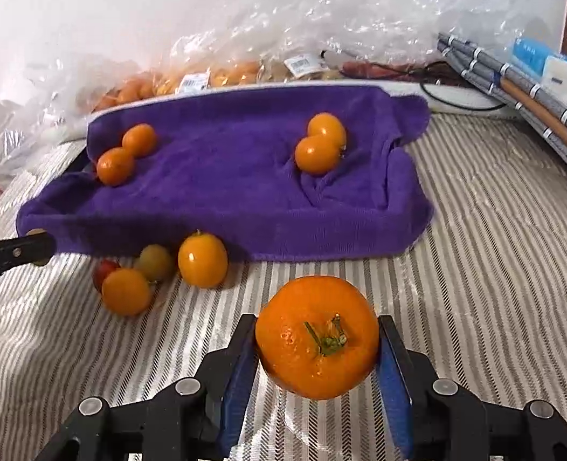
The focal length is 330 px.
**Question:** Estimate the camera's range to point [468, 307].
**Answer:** It's 0.173 metres away.

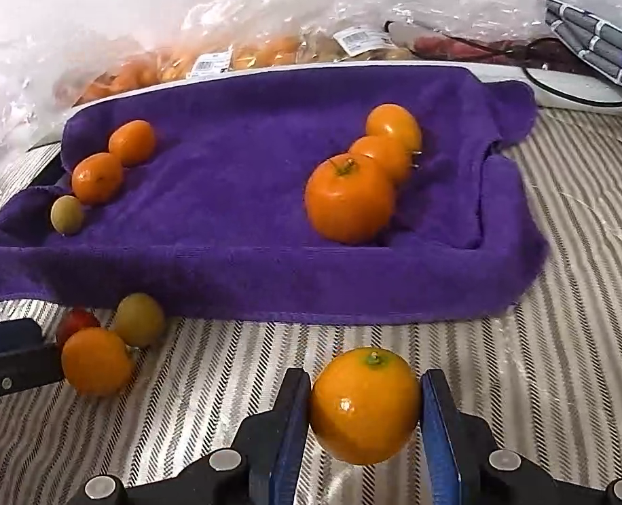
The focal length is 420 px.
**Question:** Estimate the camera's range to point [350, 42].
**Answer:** It's 0.352 metres away.

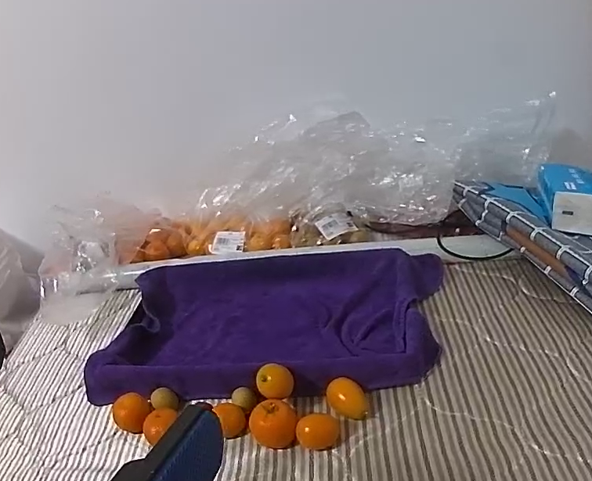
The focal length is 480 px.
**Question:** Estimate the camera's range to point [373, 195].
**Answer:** It's 0.688 metres away.

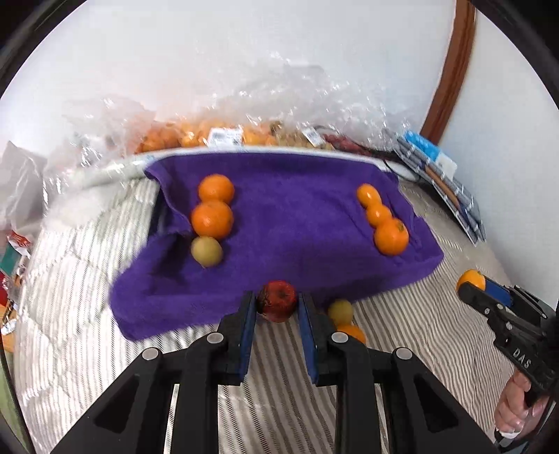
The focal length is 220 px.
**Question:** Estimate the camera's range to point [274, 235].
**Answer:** It's 0.232 metres away.

